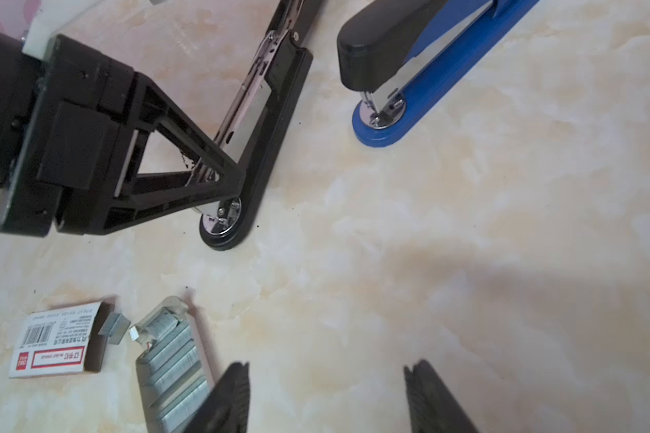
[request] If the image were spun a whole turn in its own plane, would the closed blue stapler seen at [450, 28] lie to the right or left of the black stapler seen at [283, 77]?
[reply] Right.
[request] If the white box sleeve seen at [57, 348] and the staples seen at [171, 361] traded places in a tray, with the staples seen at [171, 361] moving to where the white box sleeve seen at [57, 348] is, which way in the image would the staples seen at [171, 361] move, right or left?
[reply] Left.
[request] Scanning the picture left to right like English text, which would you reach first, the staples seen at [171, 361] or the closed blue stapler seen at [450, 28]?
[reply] The staples.
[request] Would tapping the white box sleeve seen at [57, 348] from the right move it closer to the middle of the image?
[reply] No.
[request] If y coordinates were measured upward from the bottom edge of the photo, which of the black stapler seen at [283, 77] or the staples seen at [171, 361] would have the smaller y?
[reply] The staples.
